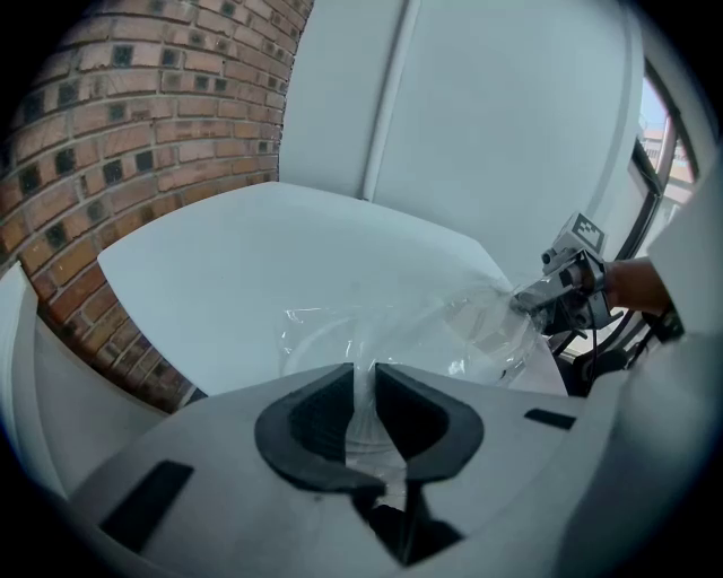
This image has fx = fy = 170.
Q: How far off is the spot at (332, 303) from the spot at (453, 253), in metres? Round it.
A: around 0.33 metres
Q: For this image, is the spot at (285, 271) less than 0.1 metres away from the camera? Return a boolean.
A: false
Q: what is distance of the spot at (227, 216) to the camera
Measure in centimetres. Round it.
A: around 28 centimetres
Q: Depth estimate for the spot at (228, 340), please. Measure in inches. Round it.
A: around 5 inches
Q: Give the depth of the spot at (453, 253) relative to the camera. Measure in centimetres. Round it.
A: around 37 centimetres
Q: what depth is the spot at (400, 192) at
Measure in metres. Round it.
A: around 0.57 metres
